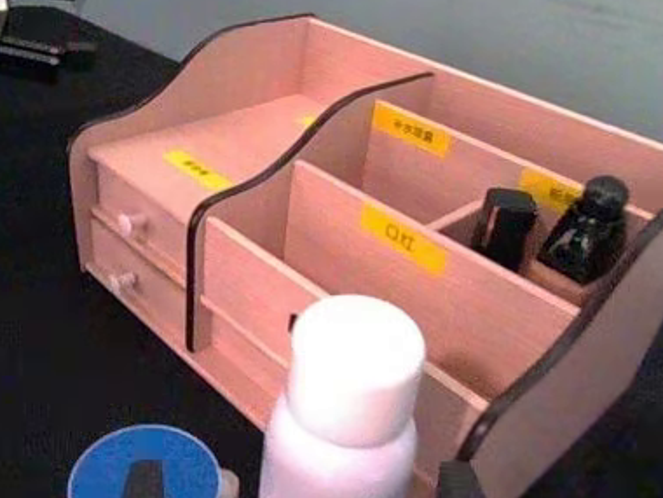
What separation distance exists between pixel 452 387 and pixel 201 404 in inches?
5.93

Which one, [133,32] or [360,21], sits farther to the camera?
[133,32]

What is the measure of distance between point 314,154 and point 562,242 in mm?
135

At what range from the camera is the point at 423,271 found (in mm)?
315

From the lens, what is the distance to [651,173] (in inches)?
13.60

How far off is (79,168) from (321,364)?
0.265 m

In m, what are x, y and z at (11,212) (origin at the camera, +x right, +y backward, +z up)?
(-0.228, -0.471, 0.026)

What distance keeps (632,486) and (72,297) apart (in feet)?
1.049

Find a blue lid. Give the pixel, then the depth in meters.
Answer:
(110, 476), 0.238 meters

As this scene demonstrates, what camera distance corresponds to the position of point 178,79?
41.2cm

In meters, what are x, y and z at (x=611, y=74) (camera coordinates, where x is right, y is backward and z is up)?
(0.185, -0.474, 0.116)

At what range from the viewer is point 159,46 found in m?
0.794

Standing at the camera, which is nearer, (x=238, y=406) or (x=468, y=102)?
(x=238, y=406)

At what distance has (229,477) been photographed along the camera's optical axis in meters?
0.266

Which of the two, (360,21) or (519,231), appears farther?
(360,21)

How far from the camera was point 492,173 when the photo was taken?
0.345 meters

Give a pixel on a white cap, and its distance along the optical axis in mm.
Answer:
(356, 369), 174 mm

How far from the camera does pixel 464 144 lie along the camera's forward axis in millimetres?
351

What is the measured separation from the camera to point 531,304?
0.281m
